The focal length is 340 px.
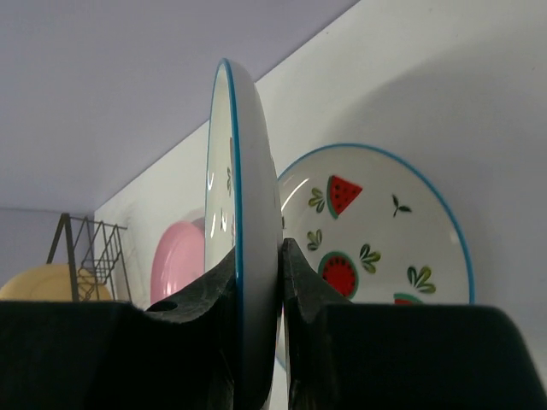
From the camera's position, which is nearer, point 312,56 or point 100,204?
point 312,56

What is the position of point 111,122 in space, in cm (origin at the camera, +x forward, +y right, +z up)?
(44.4, -22.6, 10.7)

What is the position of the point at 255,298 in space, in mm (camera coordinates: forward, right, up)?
(93, -7, -27)

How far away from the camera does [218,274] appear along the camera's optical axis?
0.10 m

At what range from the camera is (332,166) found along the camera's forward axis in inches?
11.18

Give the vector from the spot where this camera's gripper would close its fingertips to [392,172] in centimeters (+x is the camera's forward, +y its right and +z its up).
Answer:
(9.7, 8.8, 4.1)

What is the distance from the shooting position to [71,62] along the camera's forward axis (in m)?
0.32

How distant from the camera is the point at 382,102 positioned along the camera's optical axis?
0.26 metres

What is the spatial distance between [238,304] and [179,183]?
0.45 meters

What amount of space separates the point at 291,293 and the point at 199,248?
1.227 ft

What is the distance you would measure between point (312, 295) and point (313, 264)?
0.690 ft

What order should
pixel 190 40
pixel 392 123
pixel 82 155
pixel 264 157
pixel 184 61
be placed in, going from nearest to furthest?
pixel 264 157, pixel 392 123, pixel 190 40, pixel 184 61, pixel 82 155

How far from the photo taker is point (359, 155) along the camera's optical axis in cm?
27.0

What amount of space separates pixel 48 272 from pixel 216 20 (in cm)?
54.5

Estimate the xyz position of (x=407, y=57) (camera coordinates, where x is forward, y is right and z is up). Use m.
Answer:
(0.246, 0.093, 0.107)

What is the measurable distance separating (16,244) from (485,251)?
0.96 m

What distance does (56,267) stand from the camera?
0.60 m

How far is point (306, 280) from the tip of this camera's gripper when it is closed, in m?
0.06

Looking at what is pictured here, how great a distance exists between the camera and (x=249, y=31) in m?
0.31

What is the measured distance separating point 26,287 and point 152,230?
22.9cm

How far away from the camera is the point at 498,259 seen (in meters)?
0.20

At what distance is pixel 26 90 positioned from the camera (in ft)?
1.18

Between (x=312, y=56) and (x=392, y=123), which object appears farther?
(x=312, y=56)

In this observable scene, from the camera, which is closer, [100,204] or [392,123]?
[392,123]

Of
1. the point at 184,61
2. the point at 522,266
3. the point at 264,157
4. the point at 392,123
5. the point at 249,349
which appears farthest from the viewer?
the point at 184,61

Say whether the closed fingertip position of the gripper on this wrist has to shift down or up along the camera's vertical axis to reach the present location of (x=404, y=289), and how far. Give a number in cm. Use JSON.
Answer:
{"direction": "down", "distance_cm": 4.1}

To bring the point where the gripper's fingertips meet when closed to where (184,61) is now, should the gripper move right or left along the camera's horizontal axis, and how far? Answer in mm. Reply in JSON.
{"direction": "left", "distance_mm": 93}
